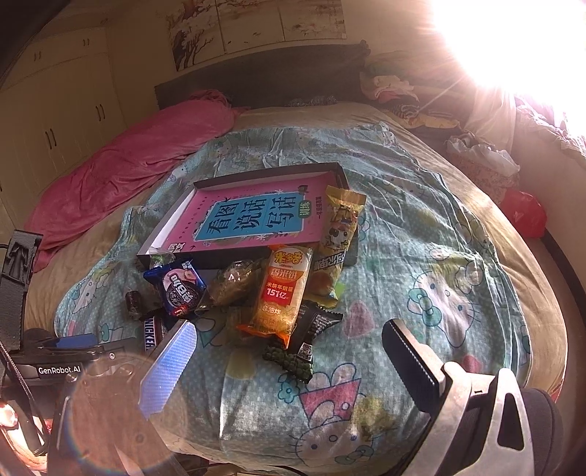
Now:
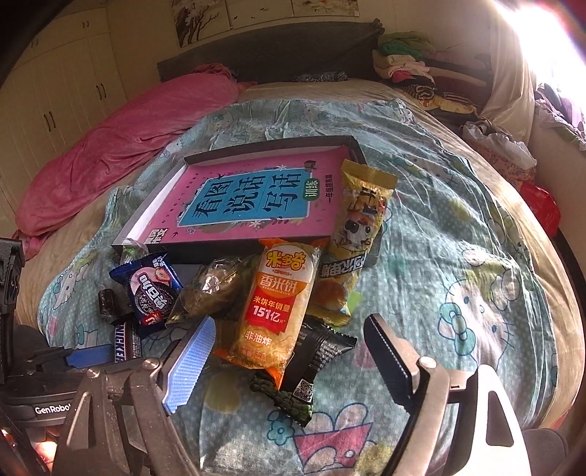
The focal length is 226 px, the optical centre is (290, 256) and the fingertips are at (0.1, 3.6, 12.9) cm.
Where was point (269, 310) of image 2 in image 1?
[278, 291]
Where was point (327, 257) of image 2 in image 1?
[317, 255]
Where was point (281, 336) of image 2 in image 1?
[287, 308]
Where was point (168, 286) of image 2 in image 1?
[194, 284]
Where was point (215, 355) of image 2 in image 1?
[237, 330]
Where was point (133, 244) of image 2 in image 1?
[159, 252]
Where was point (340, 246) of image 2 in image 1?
[326, 247]
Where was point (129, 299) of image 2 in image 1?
[160, 295]
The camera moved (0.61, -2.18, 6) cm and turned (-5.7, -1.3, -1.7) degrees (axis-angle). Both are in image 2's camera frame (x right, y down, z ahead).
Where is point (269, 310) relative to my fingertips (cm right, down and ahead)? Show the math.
Match in image 1: (278, 291)
Lens distortion: small
Without the rotation = (278, 291) rotated by (5.7, 1.3, 1.7) degrees = (283, 268)
Disparity in y = 268 - 310 = -42 px
Pixels from centre = 268 - 256 = 12 px
Depth = (focal length * move down - pixels from centre * move ahead) / disparity = (226 * (-2.18) - 12 * 6) / (-42) = (-492.68 - 72) / (-42) = -564.68 / (-42) = 13.4 cm
Right of the camera = (x - centre x) * depth / focal length = (269 - 290) * 13.4 / 226 = -1.2 cm
Down from the camera = (y - centre y) * depth / focal length = (310 - 256) * 13.4 / 226 = 3.2 cm
Offset = (right, down, depth) - fingertips = (-1.2, 3.2, 13.4) - (0.1, 3.6, 12.9) = (-1.3, -0.4, 0.5) cm
Would the fingertips close on that exact spot? maybe
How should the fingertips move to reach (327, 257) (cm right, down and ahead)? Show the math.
Match in image 1: (317, 255)
Lens distortion: small
Without the rotation = (317, 255) rotated by (5.7, 1.3, 1.7) degrees = (323, 233)
Disparity in y = 233 - 257 = -24 px
Pixels from centre = 233 - 256 = -23 px
Depth = (focal length * move down - pixels from centre * move ahead) / disparity = (226 * (-2.18) - (-23) * 6) / (-24) = (-492.68 - (-138)) / (-24) = -354.68 / (-24) = 14.8 cm
Right of the camera = (x - centre x) * depth / focal length = (327 - 290) * 14.8 / 226 = 2.4 cm
Down from the camera = (y - centre y) * depth / focal length = (257 - 256) * 14.8 / 226 = 0.1 cm
Offset = (right, down, depth) - fingertips = (2.4, 0.1, 14.8) - (0.1, 3.6, 12.9) = (2.3, -3.5, 1.9) cm
Would the fingertips close on that exact spot? no
